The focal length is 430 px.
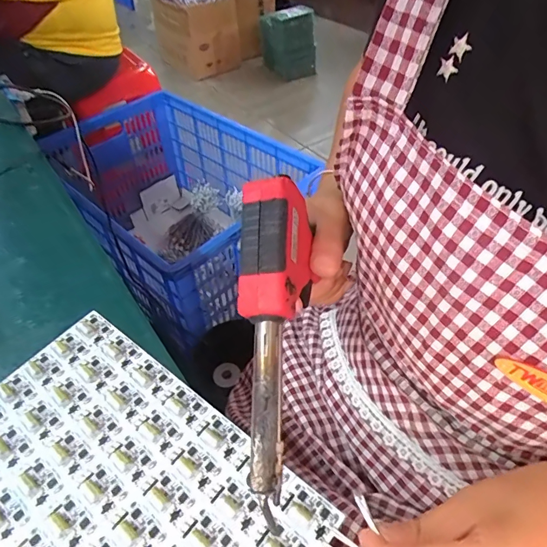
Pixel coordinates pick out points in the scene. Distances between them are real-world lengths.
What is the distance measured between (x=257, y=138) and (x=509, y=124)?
977mm

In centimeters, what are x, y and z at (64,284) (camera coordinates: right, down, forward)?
(-18.6, 0.9, 38.3)

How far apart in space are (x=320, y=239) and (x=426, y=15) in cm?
13.4

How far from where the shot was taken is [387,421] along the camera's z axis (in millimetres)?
320

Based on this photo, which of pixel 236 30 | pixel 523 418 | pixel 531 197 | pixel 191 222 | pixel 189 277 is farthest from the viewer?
pixel 236 30

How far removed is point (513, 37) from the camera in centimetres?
19.5

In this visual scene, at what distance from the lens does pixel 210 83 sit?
80.84 inches

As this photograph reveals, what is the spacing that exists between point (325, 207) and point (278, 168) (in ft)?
2.75

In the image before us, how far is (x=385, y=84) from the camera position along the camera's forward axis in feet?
0.74

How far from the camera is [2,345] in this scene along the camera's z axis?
1.121 feet

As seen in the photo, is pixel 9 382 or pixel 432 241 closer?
pixel 432 241

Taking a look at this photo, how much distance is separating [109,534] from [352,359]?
0.21 meters

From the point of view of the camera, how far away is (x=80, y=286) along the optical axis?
382 millimetres

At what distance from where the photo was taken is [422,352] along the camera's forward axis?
253 mm

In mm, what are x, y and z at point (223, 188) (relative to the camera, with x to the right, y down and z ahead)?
(-151, -259, 1304)

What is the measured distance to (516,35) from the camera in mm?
194

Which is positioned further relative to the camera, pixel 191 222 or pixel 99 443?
pixel 191 222

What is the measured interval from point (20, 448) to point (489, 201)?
0.31 m

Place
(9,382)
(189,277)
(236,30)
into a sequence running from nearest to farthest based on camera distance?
(9,382), (189,277), (236,30)

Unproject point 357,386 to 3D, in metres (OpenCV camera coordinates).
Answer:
(0.067, 0.091, 0.345)

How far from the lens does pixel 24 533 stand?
24.7cm

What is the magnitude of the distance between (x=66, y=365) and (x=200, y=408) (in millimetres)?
111

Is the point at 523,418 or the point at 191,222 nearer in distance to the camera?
the point at 523,418
